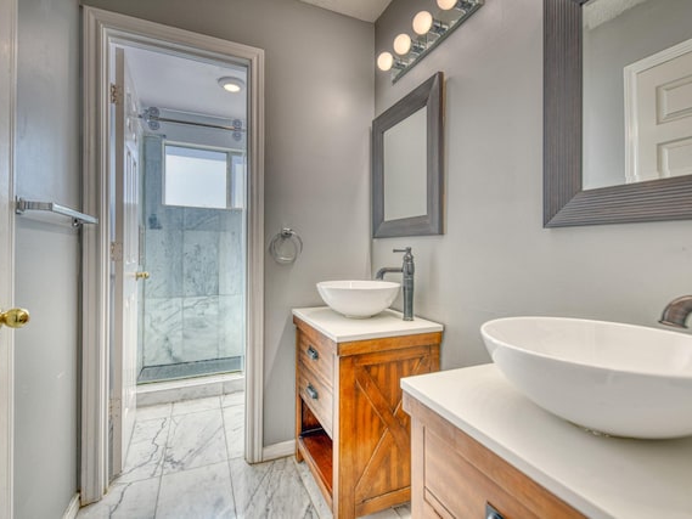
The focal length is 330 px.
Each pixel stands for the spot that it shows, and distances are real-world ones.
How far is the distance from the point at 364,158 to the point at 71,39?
1.41 meters

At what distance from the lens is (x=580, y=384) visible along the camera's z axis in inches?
19.3

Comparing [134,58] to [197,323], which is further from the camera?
[197,323]

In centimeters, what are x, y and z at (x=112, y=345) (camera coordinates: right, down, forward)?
(-113, 42, 162)

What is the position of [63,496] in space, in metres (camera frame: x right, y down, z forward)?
(-1.13, 0.95, 1.35)

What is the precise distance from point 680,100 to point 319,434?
191cm

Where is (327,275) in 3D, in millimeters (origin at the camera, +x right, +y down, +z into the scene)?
(-104, 91, 1919)

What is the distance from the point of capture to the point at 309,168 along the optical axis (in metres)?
1.87

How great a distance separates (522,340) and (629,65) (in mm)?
743

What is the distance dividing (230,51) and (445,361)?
1830 millimetres

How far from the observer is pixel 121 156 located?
1.64m

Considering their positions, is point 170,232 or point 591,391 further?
point 170,232

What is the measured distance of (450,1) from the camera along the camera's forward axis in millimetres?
1266

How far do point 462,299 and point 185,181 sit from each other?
9.01 feet

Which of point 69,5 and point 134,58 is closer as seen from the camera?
point 69,5

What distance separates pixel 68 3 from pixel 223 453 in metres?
2.21

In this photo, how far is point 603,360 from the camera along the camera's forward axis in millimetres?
763

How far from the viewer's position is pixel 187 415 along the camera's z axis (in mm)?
2320

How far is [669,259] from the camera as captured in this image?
74cm

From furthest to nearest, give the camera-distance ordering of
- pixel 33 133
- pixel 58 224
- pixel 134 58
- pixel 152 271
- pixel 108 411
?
pixel 152 271, pixel 134 58, pixel 108 411, pixel 58 224, pixel 33 133

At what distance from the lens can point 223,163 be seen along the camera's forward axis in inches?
125

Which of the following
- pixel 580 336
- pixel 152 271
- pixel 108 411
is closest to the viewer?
pixel 580 336

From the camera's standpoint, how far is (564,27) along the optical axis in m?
0.95
